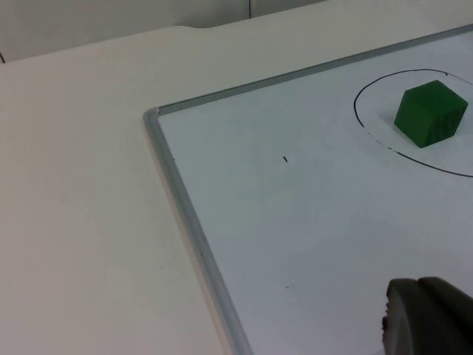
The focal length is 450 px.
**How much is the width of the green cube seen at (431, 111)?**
0.077 meters

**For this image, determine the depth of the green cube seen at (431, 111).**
0.504 meters

